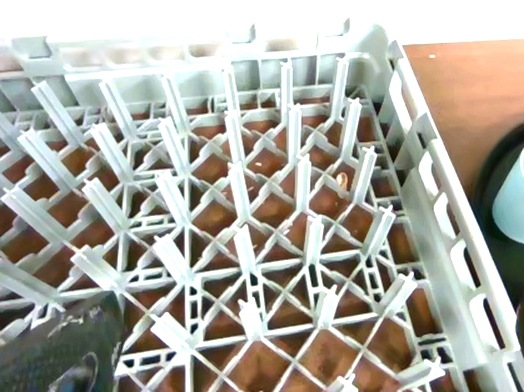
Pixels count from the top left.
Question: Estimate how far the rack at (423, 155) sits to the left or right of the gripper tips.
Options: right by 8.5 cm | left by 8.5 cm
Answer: right by 8.5 cm

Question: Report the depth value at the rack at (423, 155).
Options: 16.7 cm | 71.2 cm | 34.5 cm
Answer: 34.5 cm

